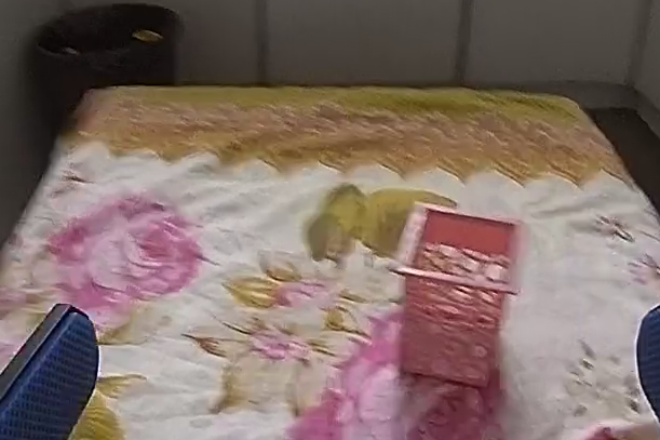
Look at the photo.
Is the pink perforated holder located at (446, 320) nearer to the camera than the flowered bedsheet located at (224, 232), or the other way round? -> The pink perforated holder
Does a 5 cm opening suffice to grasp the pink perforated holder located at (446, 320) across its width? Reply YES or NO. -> NO
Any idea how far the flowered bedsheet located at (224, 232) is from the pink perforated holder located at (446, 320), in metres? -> 0.242 m
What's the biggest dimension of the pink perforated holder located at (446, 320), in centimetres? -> 11.9 cm
